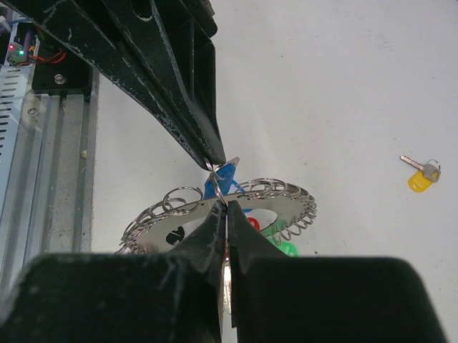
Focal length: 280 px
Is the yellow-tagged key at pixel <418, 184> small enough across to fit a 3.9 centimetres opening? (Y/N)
Y
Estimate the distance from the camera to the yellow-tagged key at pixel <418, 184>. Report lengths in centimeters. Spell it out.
thirty-six centimetres
